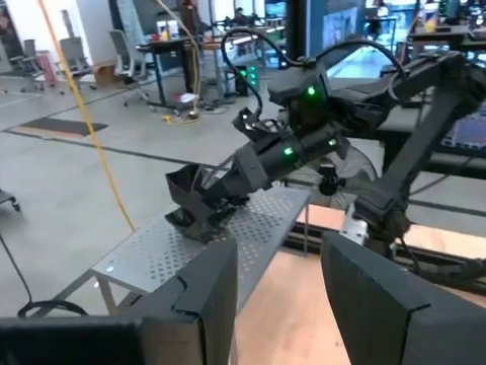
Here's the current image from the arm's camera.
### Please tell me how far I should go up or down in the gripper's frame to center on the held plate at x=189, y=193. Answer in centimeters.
11.8 centimeters down.

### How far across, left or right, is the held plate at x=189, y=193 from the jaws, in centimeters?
9.3 centimeters to the left.

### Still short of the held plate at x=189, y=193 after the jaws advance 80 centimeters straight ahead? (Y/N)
N

